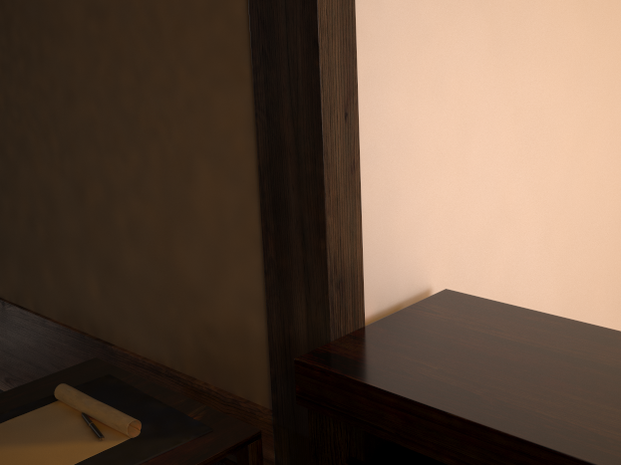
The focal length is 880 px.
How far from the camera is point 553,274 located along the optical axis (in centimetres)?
245

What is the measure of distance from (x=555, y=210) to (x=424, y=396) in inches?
42.6

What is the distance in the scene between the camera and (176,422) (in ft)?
6.11

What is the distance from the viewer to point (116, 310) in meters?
2.31

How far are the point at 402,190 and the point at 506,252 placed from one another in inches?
19.4

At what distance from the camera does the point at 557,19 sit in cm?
225

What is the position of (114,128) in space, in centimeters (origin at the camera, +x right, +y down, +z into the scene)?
(-47, -25, 213)

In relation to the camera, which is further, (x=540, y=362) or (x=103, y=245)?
(x=103, y=245)

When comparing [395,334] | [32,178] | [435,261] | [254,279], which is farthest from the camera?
[32,178]

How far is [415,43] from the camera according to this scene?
1.84 m

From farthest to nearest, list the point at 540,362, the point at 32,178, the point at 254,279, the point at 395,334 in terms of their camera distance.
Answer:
the point at 32,178, the point at 254,279, the point at 395,334, the point at 540,362

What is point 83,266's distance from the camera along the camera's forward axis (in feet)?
7.79

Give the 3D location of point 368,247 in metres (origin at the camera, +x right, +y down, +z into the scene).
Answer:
(0.12, 0.03, 1.84)

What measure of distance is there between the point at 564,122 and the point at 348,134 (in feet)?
3.03

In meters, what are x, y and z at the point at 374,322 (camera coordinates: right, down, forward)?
(0.13, 0.19, 1.83)

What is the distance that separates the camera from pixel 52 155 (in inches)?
92.9

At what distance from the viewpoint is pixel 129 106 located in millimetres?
2066

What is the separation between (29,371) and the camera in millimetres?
2709

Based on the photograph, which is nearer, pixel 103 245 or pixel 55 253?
pixel 103 245

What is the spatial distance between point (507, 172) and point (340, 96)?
70 cm

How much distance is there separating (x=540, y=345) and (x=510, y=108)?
0.71 meters

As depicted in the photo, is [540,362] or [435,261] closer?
[540,362]

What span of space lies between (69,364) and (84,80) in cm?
83
